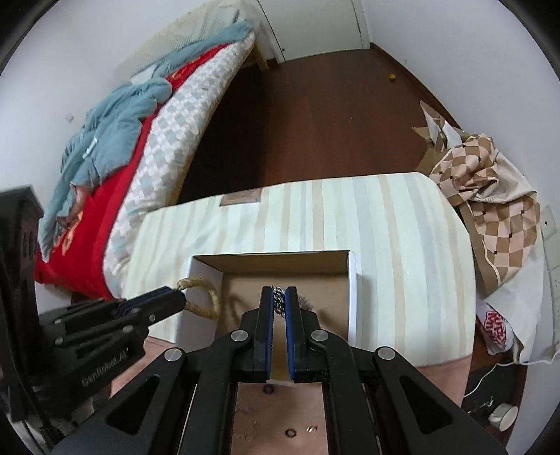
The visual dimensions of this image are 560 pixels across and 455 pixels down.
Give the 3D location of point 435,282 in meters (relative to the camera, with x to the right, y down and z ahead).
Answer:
(0.178, 0.051, 0.195)

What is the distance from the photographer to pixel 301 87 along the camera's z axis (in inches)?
48.59

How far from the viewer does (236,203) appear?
1.095 feet

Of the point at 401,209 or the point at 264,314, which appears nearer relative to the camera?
the point at 264,314

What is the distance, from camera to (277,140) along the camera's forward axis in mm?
1046

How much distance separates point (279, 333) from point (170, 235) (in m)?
0.262

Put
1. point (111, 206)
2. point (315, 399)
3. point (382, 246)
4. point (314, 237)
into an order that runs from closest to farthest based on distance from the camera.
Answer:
point (315, 399) → point (382, 246) → point (314, 237) → point (111, 206)

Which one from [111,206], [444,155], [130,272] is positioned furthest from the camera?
[444,155]

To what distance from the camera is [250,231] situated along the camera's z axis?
0.304 m

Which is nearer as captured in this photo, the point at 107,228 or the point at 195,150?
the point at 107,228

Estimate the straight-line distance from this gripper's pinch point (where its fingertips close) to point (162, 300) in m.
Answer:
0.088

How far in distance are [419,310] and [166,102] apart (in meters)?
0.983

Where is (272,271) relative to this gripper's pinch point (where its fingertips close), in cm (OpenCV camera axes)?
(-0.8, 0.2, 12.1)

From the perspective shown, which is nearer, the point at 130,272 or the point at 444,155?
the point at 130,272

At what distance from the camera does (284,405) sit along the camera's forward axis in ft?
0.634

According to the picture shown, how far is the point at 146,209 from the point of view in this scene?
17.39 inches

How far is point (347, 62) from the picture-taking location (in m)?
1.260

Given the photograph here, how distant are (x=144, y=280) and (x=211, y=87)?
0.786 m

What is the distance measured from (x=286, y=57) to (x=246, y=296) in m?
2.195

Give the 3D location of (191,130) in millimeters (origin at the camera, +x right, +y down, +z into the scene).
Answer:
(-267, -327, 564)

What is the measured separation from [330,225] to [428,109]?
697 millimetres

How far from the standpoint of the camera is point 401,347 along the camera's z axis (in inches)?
7.19

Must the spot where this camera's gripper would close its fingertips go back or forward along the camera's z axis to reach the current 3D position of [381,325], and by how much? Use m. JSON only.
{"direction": "forward", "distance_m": 0.072}

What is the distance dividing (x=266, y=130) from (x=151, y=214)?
2.996 ft

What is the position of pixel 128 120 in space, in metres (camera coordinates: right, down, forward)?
(-0.506, -0.393, 0.512)

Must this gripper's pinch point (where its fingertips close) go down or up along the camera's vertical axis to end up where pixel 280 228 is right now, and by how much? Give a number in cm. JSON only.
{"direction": "up", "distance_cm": 4.9}

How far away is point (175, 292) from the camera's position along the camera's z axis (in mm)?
153
